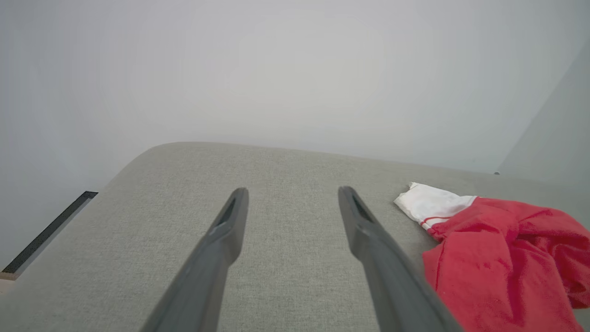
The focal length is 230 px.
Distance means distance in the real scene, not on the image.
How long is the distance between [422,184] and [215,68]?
0.497 meters

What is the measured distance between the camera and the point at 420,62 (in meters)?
0.537

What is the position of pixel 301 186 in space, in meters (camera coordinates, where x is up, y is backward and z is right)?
(-0.041, -0.363, 0.012)

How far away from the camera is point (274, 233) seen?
280mm

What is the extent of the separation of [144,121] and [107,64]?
151mm

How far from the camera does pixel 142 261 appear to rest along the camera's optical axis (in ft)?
0.783

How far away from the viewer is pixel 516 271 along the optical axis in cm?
20.8

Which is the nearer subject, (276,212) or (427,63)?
(276,212)

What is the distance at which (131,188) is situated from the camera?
343 mm

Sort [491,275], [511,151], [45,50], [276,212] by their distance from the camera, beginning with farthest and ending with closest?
[511,151] → [45,50] → [276,212] → [491,275]

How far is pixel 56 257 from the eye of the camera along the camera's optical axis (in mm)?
238

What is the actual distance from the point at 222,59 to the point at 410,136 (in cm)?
54.5

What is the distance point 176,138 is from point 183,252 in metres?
0.450

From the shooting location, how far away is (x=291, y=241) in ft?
0.895

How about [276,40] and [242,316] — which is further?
[276,40]

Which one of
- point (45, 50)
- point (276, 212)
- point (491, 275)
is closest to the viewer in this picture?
point (491, 275)

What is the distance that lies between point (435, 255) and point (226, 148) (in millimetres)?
384

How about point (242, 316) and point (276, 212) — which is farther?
point (276, 212)

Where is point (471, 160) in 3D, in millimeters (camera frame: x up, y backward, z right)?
(3, -718, 573)

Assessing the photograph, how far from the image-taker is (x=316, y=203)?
0.331 m

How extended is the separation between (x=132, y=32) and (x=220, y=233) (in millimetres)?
598

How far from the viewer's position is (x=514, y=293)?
194mm

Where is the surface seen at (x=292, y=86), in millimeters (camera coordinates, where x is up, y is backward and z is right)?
(182, -554, -5)
